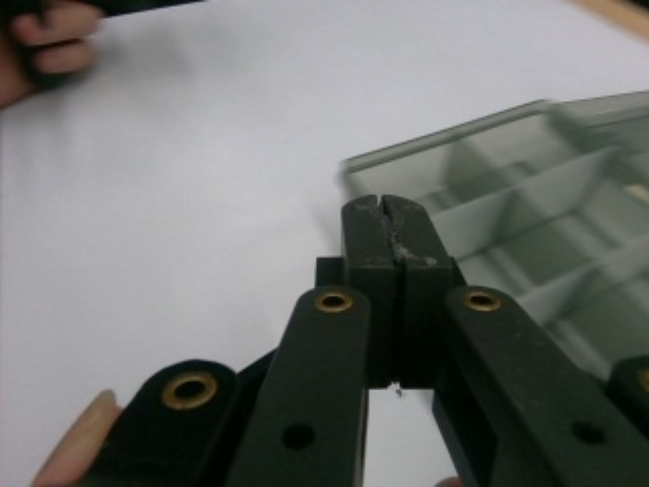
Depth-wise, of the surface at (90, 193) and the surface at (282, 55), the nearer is the surface at (90, 193).
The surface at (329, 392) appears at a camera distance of 2.2 in.
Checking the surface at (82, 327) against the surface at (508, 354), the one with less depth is the surface at (508, 354).
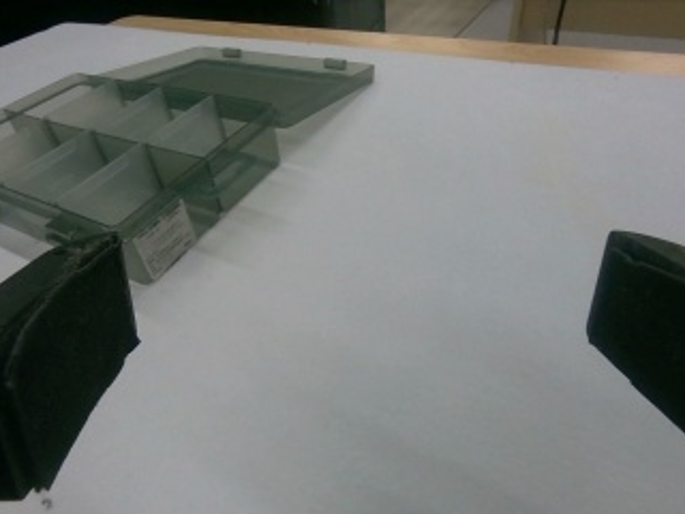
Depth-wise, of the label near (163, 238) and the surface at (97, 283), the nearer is the surface at (97, 283).
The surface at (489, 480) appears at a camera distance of 6.2 in.
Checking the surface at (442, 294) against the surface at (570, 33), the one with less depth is the surface at (442, 294).
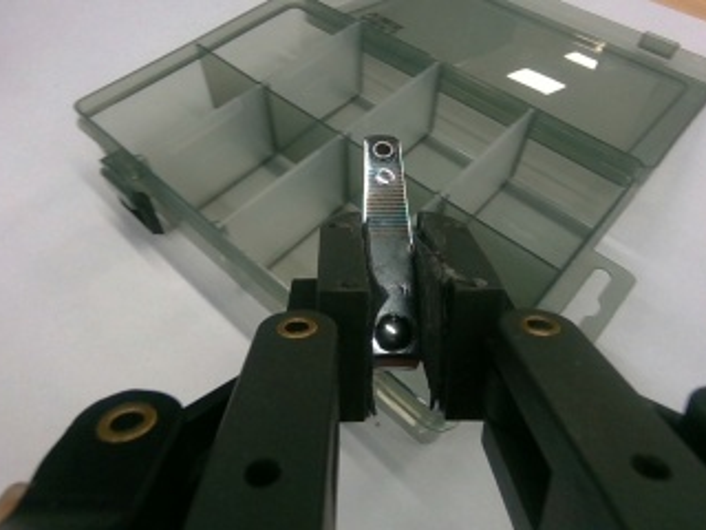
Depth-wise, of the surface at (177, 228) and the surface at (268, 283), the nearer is the surface at (268, 283).
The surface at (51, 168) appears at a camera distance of 9.4 in.
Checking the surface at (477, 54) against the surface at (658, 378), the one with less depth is the surface at (658, 378).
